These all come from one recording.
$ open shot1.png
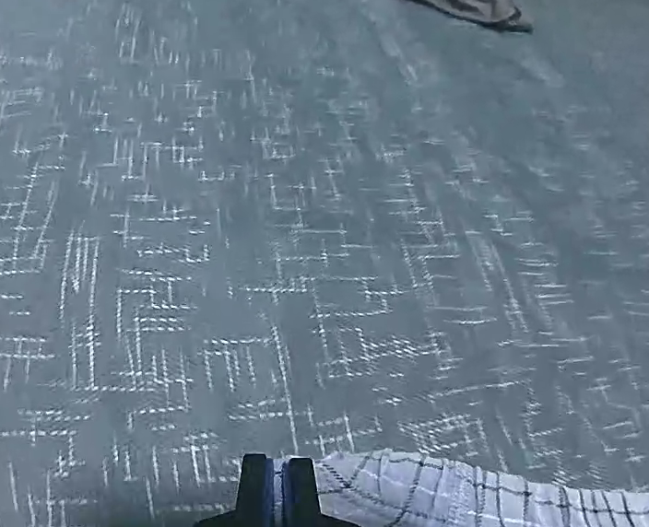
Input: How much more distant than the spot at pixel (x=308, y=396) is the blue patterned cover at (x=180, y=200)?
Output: The blue patterned cover at (x=180, y=200) sits 0.03 meters further back.
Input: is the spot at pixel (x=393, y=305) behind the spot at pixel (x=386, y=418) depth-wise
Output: Yes.
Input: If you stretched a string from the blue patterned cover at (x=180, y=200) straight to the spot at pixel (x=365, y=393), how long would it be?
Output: roughly 0.09 meters
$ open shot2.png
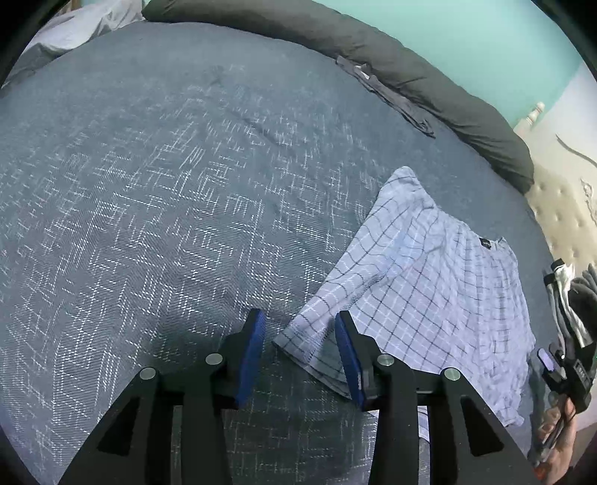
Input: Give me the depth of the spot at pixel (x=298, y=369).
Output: 0.11 meters, roughly.
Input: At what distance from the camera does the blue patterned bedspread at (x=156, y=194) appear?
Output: Looks like 0.12 meters.
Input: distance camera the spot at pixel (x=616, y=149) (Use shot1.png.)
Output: Estimated at 0.30 meters.
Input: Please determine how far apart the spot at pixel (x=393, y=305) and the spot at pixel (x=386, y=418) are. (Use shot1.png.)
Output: They're about 0.04 meters apart.
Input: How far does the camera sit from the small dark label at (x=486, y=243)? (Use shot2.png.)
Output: Roughly 0.25 meters from the viewpoint.
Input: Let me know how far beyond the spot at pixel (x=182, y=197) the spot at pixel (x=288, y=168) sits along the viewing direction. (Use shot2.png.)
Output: The gap is 0.05 meters.
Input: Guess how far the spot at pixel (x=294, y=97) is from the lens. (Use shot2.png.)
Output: Roughly 0.24 meters.
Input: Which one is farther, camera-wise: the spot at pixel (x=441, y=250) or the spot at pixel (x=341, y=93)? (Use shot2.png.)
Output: My answer is the spot at pixel (x=341, y=93).
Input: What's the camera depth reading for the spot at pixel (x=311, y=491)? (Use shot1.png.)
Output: Somewhere near 0.11 meters.
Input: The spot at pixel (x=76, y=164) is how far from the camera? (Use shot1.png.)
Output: The camera is 0.18 meters from the spot at pixel (x=76, y=164).
